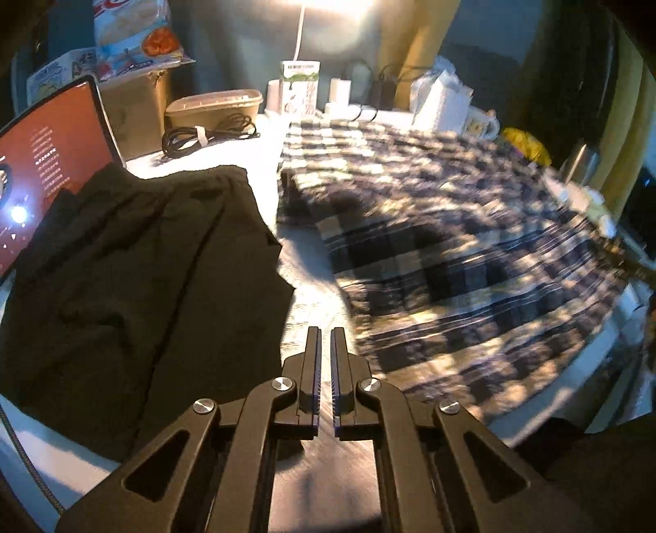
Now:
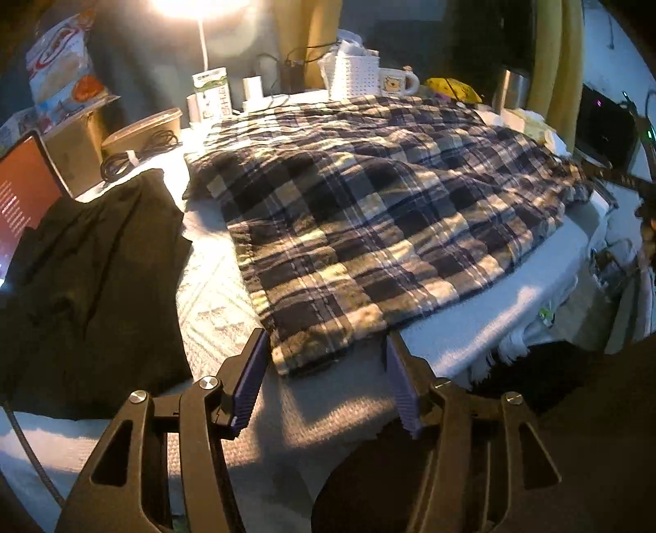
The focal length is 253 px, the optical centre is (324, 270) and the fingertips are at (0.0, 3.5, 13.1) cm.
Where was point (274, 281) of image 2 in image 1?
[392, 365]
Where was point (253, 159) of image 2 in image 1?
[379, 214]
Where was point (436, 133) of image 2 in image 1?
[520, 211]
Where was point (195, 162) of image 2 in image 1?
[307, 190]
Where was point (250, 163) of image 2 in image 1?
[375, 217]
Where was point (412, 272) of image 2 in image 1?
[499, 373]
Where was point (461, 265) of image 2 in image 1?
[530, 368]
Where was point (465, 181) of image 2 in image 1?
[547, 287]
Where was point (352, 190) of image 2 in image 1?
[467, 279]
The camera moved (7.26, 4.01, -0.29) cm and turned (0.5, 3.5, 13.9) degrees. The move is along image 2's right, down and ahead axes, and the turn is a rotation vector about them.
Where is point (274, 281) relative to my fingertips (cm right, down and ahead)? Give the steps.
In image 1: (392, 365)
Lens distortion: small
Corrected for the turn = (392, 365) rotated by (-0.5, -3.5, -13.9) degrees = (397, 349)
Shift in x = 397 - 274 = 123 px
Pixels from centre = 397 - 324 = 73 px
Depth = (focal length * move right - pixels from centre * move ahead) / shift = (253 * 7.26 - 73 * (-0.29)) / 123 = (1836.78 - (-21.17)) / 123 = 1857.95 / 123 = 15.1 cm
Right of the camera = (x - centre x) * depth / focal length = (274 - 324) * 15.1 / 253 = -3.0 cm
Down from the camera = (y - centre y) * depth / focal length = (281 - 270) * 15.1 / 253 = 0.7 cm
From the fingertips = (right, down, depth) - fingertips = (-3.0, 0.7, 15.1) - (0.0, 3.5, 13.1) = (-3.0, -2.8, 2.0) cm
Would the fingertips close on that exact spot? no
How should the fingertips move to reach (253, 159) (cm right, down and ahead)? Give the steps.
In image 1: (379, 214)
Lens distortion: too large to triangulate
Depth by eye ~ 17.7 cm
Right of the camera ~ -5.5 cm
Down from the camera ~ -8.6 cm
From the fingertips = (right, down, depth) - fingertips = (-5.5, -8.6, 17.7) - (0.0, 3.5, 13.1) = (-5.5, -12.1, 4.6) cm
Would the fingertips close on that exact spot? no
